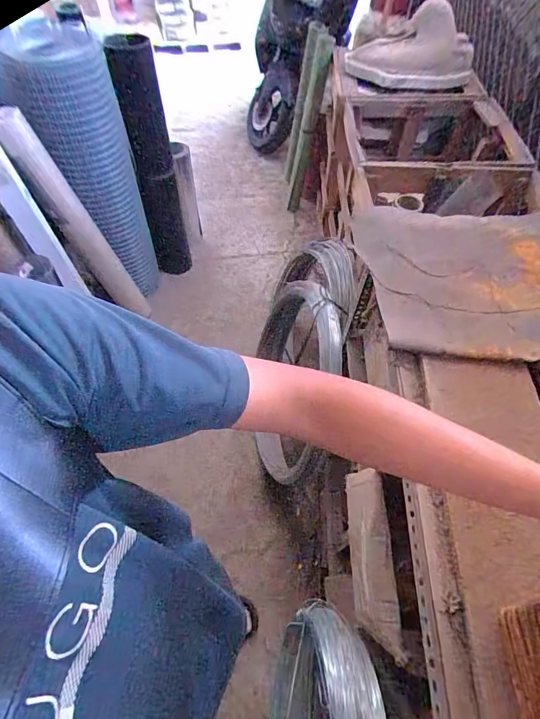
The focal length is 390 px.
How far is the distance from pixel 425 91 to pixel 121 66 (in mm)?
1217

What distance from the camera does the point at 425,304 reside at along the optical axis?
2.075 feet

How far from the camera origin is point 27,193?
50.95 inches

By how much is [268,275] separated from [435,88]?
3.587 feet

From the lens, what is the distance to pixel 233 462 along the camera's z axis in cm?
148.1

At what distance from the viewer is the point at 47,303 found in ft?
0.772

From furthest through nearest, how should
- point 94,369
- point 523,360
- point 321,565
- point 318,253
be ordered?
point 318,253 → point 321,565 → point 523,360 → point 94,369

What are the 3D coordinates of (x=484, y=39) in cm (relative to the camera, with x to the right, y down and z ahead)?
(99.2, -148.4, 180.6)

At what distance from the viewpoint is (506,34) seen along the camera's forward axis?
182.7cm

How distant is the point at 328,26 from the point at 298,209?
93.5cm

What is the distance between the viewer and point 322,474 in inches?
51.90

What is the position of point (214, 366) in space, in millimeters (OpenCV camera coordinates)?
(-43, 5, 303)

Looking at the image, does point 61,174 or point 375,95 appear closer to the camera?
point 61,174

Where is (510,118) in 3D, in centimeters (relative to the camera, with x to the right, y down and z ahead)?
(100.0, -100.0, 161.9)

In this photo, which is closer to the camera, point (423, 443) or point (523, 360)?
point (423, 443)

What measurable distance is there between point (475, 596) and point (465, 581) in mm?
16

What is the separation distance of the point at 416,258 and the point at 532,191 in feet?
3.440

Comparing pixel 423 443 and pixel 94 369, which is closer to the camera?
pixel 94 369

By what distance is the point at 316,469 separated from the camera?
1.324 m

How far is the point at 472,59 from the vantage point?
1.759 m

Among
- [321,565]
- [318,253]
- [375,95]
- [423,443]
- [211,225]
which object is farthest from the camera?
[211,225]

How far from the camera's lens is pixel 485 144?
1.663m

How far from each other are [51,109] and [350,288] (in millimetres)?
1162
